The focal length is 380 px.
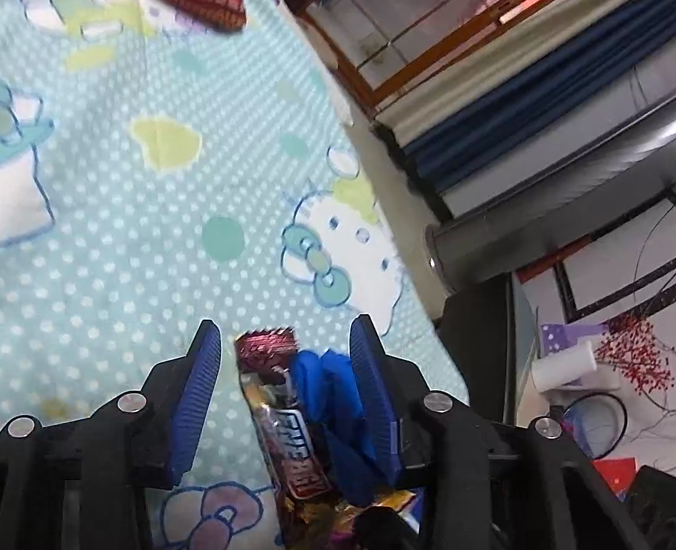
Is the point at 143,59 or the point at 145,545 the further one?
the point at 143,59

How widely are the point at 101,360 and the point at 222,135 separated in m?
0.12

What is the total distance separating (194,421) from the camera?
8.6 cm

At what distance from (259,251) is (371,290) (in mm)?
75

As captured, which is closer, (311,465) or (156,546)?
(156,546)

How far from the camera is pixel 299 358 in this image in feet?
0.42

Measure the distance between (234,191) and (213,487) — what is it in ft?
0.39

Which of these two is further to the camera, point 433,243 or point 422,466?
point 433,243

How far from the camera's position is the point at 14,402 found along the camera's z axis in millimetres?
65

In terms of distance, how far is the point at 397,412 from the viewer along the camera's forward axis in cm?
8.1

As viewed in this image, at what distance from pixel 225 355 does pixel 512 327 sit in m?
1.04

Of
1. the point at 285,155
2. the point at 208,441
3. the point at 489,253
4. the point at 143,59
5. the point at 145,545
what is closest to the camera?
the point at 145,545

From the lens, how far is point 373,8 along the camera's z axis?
1.79 meters

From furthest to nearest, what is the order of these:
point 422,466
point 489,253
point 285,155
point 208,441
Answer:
1. point 489,253
2. point 285,155
3. point 208,441
4. point 422,466

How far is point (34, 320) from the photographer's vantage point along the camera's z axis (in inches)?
3.01

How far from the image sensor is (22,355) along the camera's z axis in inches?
2.78

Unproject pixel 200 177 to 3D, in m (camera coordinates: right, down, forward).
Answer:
(-0.055, -0.039, 0.144)

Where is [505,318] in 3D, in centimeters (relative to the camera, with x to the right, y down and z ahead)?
(50.0, 13.4, 105.5)

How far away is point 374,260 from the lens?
220mm

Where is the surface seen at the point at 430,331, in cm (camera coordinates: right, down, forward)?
(6.1, 3.7, 24.5)

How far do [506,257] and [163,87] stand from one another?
1811 mm

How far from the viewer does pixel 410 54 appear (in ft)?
6.13

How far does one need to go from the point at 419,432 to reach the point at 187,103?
16.2 cm
